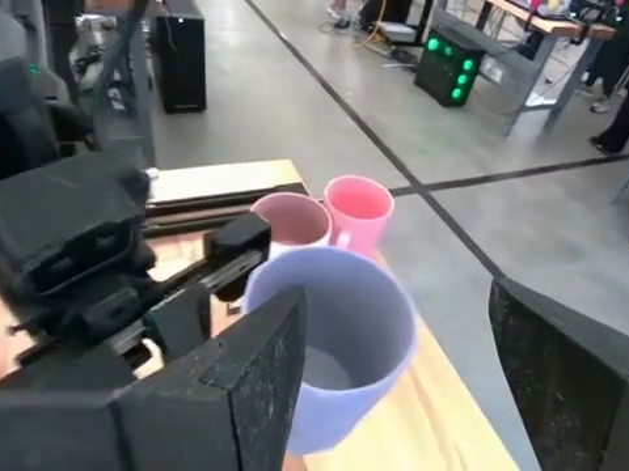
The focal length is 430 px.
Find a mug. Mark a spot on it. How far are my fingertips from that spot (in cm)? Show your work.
Where the fingertips would meet: pixel (394, 309), depth ~ 10.9 cm
Mug: pixel (359, 305), depth ~ 24.7 cm
Ahead = object depth - fingertip depth = 24.7 - 10.9 = 13.8 cm
Right of the fingertips ~ -0.6 cm
Down from the fingertips ~ 2.1 cm
Distance = sqrt(ahead**2 + right**2 + down**2) = sqrt(13.8**2 + (-0.6)**2 + 2.1**2) = 14.0 cm
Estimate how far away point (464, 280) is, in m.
2.191
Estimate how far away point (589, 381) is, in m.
0.067
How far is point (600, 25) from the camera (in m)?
3.528
